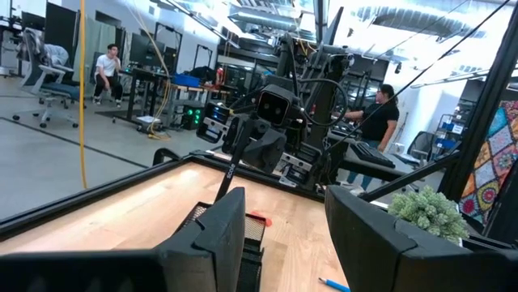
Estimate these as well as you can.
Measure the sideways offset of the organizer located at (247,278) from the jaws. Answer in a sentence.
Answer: I'd say 30 millimetres to the left.
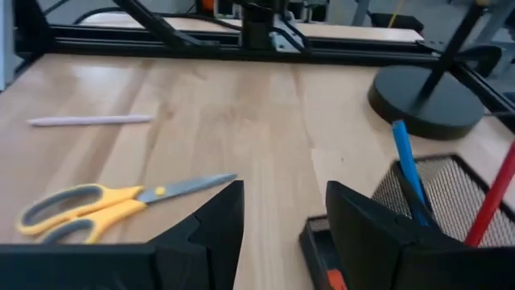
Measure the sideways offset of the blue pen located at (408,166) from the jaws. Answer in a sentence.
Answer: I'd say 85 millimetres to the right.
